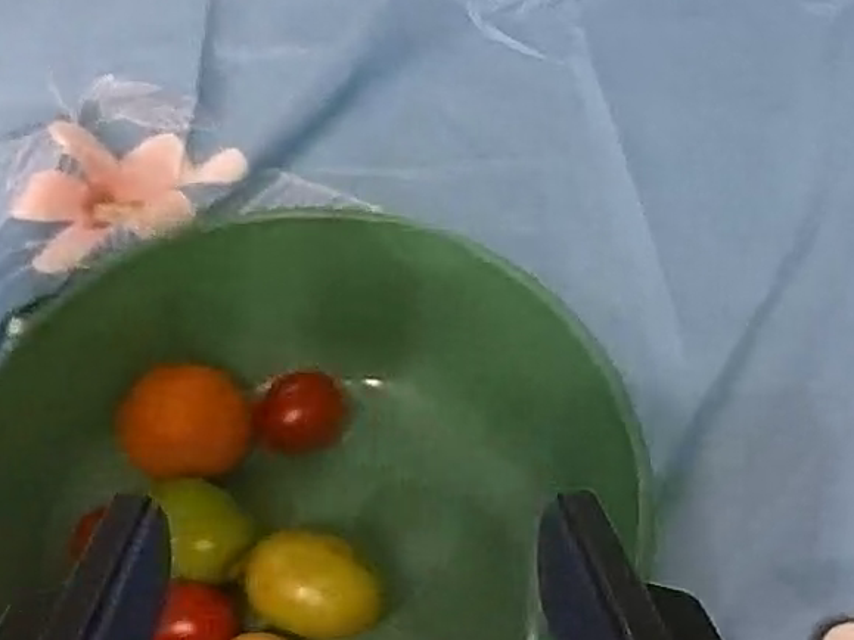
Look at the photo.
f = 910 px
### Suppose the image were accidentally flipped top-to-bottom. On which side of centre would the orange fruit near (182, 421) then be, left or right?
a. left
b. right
a. left

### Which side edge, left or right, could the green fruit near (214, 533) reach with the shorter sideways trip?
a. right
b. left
b. left

